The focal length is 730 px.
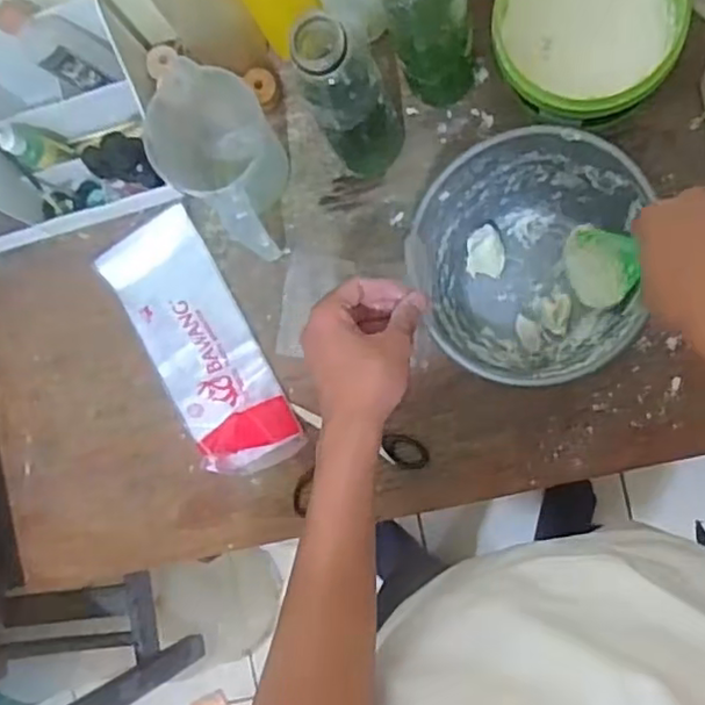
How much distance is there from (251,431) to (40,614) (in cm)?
68.9

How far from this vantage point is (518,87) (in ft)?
2.170

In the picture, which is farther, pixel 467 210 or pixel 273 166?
pixel 273 166

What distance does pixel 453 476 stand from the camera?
66.7 centimetres

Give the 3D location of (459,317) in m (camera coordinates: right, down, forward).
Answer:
(0.100, -0.028, 0.670)

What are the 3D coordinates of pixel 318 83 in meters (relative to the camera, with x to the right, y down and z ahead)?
(-0.020, -0.194, 0.583)

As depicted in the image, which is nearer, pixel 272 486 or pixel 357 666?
pixel 357 666

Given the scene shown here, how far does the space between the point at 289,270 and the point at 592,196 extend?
28.9 cm

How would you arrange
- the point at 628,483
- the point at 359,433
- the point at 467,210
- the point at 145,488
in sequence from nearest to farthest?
the point at 359,433 < the point at 467,210 < the point at 145,488 < the point at 628,483

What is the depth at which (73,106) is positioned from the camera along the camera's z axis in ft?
2.469

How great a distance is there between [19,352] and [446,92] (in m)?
0.488

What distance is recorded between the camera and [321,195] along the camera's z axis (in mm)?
735

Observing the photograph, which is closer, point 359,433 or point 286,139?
point 359,433

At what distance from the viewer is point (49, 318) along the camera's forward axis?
796 millimetres

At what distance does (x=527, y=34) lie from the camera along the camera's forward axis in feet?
2.605

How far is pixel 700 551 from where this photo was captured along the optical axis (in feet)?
1.498

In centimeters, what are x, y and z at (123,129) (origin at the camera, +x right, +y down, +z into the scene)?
(-20.1, -19.5, 73.1)

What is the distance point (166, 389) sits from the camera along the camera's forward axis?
2.405ft

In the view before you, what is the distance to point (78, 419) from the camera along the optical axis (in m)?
0.773

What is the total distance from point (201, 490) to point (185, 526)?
0.043 meters

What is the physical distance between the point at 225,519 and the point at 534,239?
1.300 feet

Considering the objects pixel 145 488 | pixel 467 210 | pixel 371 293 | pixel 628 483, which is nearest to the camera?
pixel 371 293

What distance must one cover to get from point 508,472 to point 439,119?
1.095 ft
